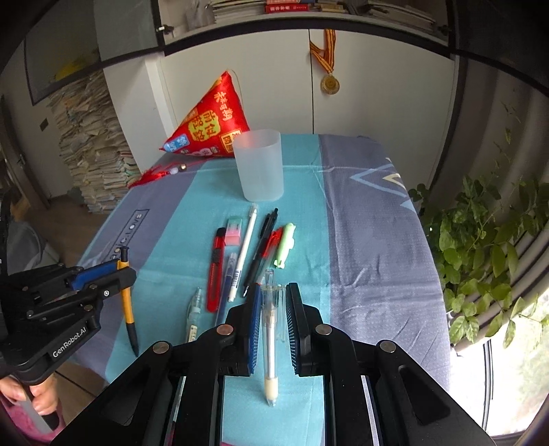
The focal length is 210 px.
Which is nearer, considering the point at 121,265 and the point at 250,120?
the point at 121,265

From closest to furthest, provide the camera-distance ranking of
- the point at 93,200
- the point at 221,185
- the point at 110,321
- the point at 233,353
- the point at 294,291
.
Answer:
the point at 233,353
the point at 294,291
the point at 110,321
the point at 221,185
the point at 93,200

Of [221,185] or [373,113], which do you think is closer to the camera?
[221,185]

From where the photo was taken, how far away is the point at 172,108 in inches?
25.42

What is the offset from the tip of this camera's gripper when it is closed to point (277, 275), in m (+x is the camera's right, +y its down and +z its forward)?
(0.004, 0.010, 0.109)

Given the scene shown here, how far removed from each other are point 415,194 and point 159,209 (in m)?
0.684

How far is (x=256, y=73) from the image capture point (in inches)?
21.11

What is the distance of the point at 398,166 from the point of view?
2.315ft

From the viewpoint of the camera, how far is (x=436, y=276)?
20.8 cm

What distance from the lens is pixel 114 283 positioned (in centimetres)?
13.5

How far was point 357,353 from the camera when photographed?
6.6cm

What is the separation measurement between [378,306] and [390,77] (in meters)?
0.692

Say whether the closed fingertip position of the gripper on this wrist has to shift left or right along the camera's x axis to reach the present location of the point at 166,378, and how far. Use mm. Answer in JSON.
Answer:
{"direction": "left", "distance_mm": 36}

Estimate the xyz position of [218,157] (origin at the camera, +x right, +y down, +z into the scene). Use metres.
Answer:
(-0.123, -0.175, 0.447)

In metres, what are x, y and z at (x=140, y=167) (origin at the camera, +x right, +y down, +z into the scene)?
(-0.614, -0.308, 0.808)

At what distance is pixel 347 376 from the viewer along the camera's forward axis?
50 mm

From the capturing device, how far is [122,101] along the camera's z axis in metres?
0.550

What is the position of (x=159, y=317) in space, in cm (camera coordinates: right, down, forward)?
(-13.4, 9.9, 21.1)

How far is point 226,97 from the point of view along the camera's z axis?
35.6cm

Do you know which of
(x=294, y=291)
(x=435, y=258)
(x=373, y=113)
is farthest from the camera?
(x=373, y=113)

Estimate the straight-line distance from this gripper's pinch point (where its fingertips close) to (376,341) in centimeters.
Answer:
13.3

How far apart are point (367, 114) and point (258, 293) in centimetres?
72.7

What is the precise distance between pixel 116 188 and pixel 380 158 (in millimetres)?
1384

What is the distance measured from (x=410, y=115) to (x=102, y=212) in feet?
6.516

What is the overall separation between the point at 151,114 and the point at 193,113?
0.429 m

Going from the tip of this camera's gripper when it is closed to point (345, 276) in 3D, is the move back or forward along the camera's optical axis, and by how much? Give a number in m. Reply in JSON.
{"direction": "forward", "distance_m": 0.099}
